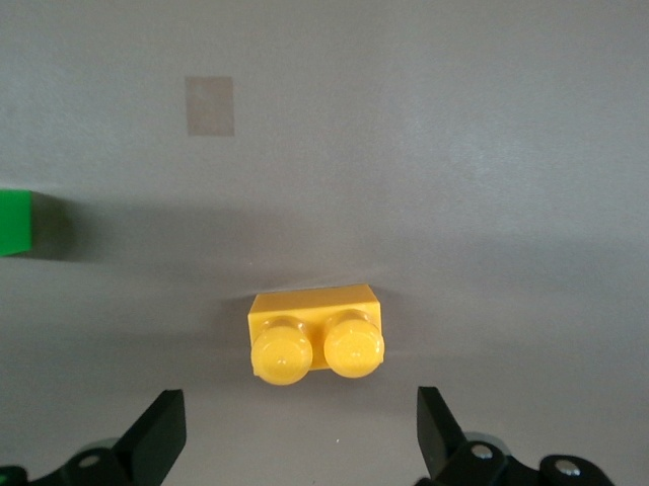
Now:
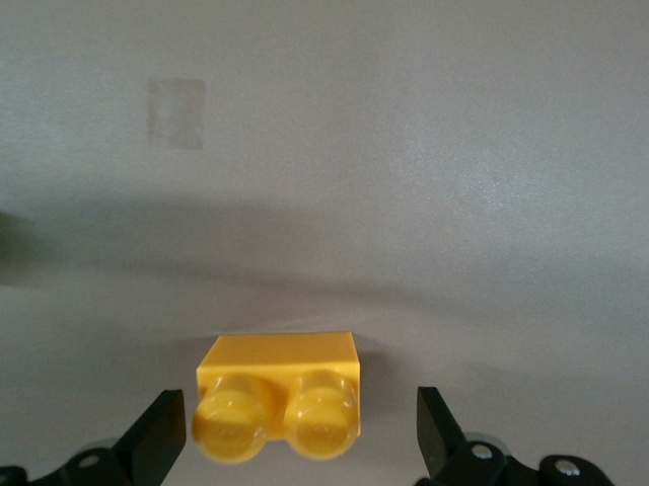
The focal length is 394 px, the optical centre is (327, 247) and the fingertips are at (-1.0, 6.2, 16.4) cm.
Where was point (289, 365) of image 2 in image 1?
[322, 308]
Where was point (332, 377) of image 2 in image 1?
[357, 313]
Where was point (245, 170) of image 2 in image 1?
[271, 152]
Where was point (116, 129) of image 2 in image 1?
[159, 122]
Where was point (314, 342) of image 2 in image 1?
[339, 292]
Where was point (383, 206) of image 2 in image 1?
[389, 175]
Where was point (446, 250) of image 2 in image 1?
[444, 211]
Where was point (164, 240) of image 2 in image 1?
[206, 215]
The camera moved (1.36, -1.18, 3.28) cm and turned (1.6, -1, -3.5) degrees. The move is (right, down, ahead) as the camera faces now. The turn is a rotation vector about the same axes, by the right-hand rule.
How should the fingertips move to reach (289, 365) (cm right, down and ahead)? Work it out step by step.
In image 1: (322, 308)
Lens distortion: small
With the camera's turn undone = (322, 308) rotated by (-1.6, 1, 3.5) degrees = (325, 319)
Disparity in y = 319 − 365 = -46 px
Pixels from centre = 319 − 247 = 72 px
Depth = (focal length × move down − pixels from centre × move ahead) ÷ disparity = (394 × (-1.18) − 72 × 3.28) ÷ (-46) = (-464.92 − 236.16) ÷ (-46) = -701.08 ÷ (-46) = 15.2 cm
Right of the camera = (x − centre x) × depth ÷ focal length = (289 − 327) × 15.2 ÷ 394 = -1.5 cm
Down from the camera = (y − centre y) × depth ÷ focal length = (365 − 247) × 15.2 ÷ 394 = 4.6 cm
From the fingertips = (right, down, depth) − fingertips = (-1.5, 4.6, 15.2) − (-1.0, 6.2, 16.4) = (-0.5, -1.6, -1.2) cm
Between the fingers? maybe
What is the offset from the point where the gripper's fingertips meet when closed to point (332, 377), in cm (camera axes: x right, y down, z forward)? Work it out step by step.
In image 1: (357, 313)
Lens distortion: small
With the camera's turn undone = (357, 313) rotated by (-1.6, 1, 3.5) degrees = (360, 326)
Disparity in y = 326 − 377 = -51 px
Pixels from centre = 326 − 247 = 79 px
Depth = (focal length × move down − pixels from centre × move ahead) ÷ disparity = (394 × (-1.18) − 79 × 3.28) ÷ (-51) = (-464.92 − 259.12) ÷ (-51) = -724.04 ÷ (-51) = 14.2 cm
Right of the camera = (x − centre x) × depth ÷ focal length = (332 − 327) × 14.2 ÷ 394 = 0.2 cm
Down from the camera = (y − centre y) × depth ÷ focal length = (377 − 247) × 14.2 ÷ 394 = 4.7 cm
From the fingertips = (right, down, depth) − fingertips = (0.2, 4.7, 14.2) − (-1.0, 6.2, 16.4) = (1.2, -1.5, -2.2) cm
Between the fingers? maybe
